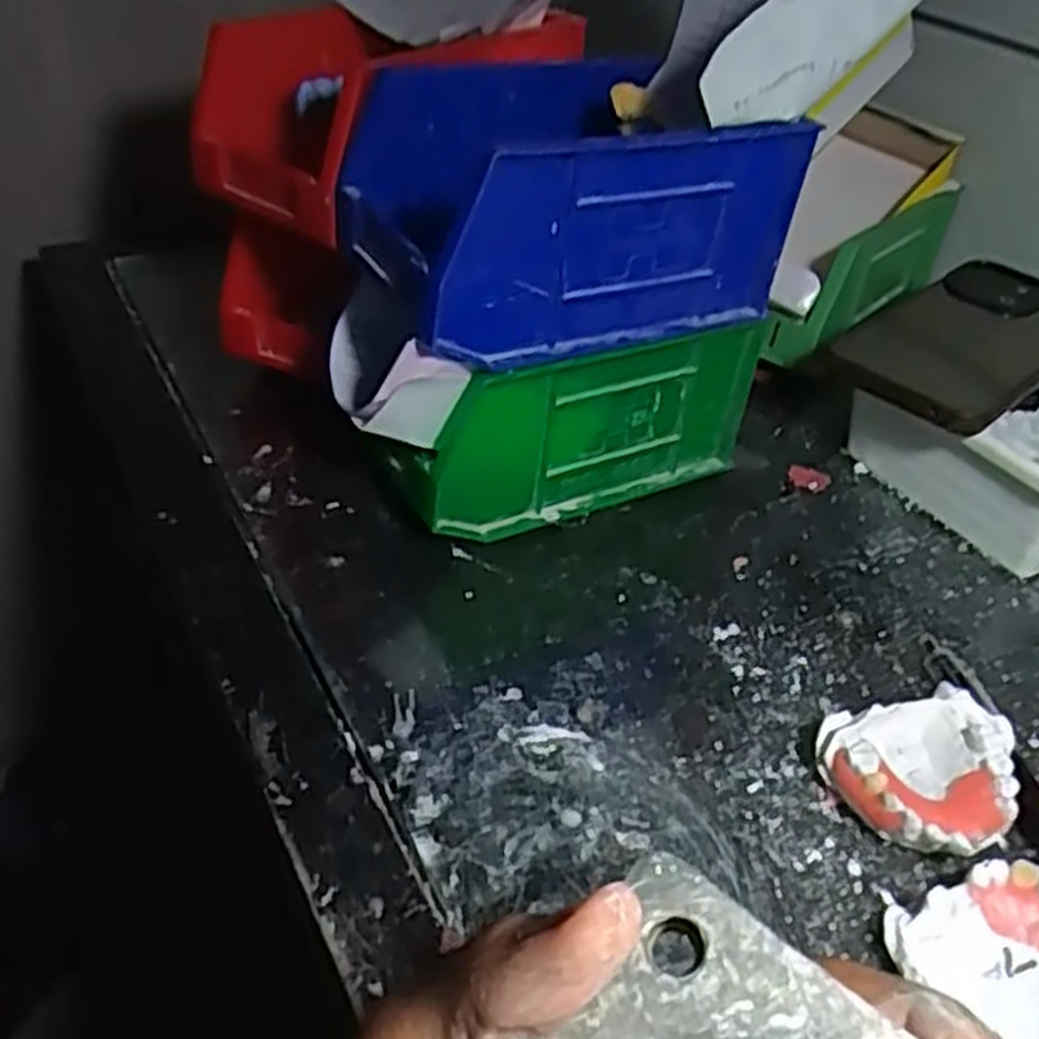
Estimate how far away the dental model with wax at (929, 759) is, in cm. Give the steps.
Opposite edges: (817, 769), (1014, 769)
Physical size: about 6.9 cm
Apparent size = 1014 - 817 = 197 px
Focal length: about 980 px
Depth = focal length * physical size / apparent size = 980 * 6.9 / 197 = 34.3 cm
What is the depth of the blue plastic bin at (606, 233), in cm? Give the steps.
Opposite edges: (336, 215), (798, 200)
Physical size: about 19.2 cm
Apparent size = sqrt((798 - 336)^2 + (215 - 200)^2) = 462 px
Depth = focal length * physical size / apparent size = 980 * 19.2 / 462 = 40.7 cm
